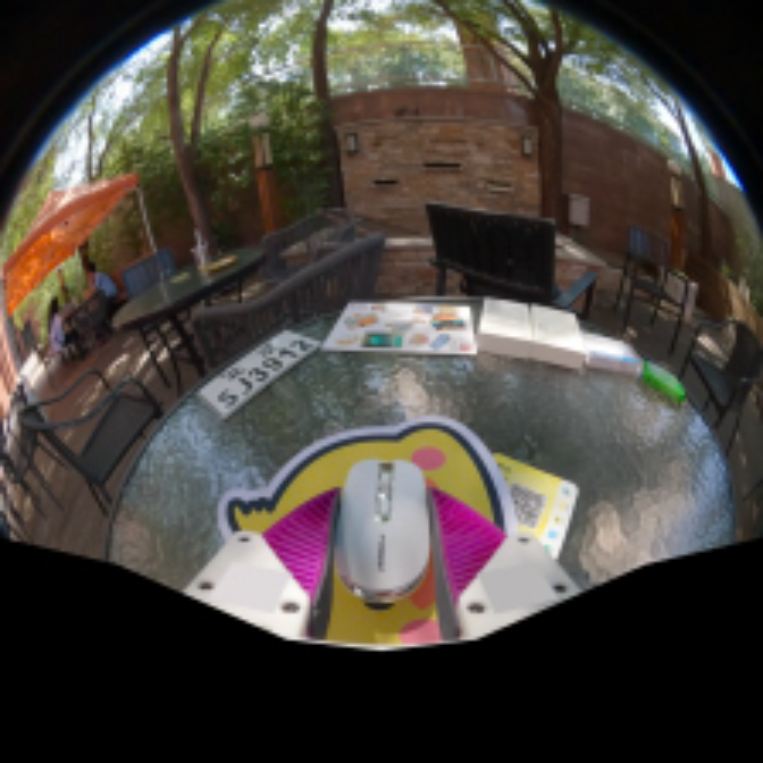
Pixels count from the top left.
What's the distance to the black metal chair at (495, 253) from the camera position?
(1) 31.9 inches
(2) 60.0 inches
1
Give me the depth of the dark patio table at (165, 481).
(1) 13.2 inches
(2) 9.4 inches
2
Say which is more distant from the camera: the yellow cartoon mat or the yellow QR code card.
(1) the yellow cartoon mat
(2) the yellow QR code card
1
